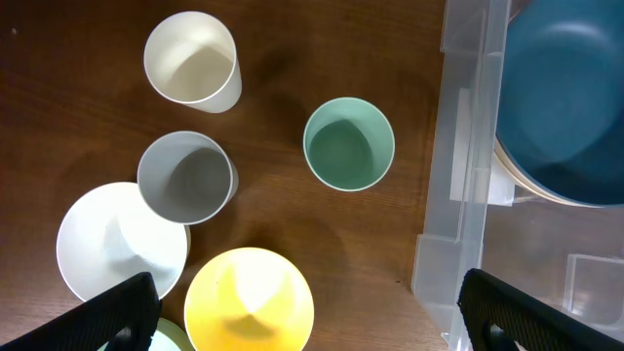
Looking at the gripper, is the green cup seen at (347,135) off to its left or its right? It's right for the green cup seen at (347,135).
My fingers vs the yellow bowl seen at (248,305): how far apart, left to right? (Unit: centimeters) It's 6.9 centimeters to the left.
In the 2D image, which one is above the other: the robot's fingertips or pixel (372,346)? In the 2D image, the robot's fingertips are above pixel (372,346).
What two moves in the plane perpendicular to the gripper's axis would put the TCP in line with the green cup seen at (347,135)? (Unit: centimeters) Move 3.7 centimeters to the right and 3.7 centimeters down.
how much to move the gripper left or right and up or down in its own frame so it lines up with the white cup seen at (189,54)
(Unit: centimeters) The in-plane displacement from the gripper axis to the white cup seen at (189,54) amounts to 12.2 centimeters to the left and 4.4 centimeters up.
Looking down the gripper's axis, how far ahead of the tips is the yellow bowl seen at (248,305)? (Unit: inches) About 6.7 inches.
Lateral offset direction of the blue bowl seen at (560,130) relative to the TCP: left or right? Right, I think.
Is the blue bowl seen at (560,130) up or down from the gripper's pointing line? In the tool frame, pointing straight at the blue bowl seen at (560,130) requires the gripper to move down.
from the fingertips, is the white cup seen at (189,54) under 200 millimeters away Nope.
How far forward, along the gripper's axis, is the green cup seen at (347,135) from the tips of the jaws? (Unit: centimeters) 25.3 centimeters more.
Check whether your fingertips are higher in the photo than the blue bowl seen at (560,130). Nope.
